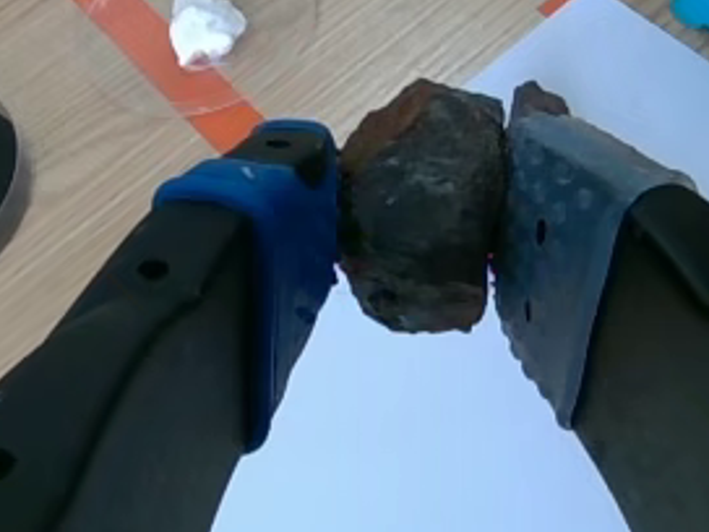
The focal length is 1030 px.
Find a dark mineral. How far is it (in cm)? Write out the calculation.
Pixel: (423, 168)
Edge pixels: (422, 82), (422, 329)
Size in pixels = 329 - 82 = 247 px
True size: about 3.4 cm
Depth = focal length * true size / size in pixels = 1030 * 3.4 / 247 = 14.2 cm
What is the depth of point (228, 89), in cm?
36.5
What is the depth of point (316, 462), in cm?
28.7
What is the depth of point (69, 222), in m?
0.347
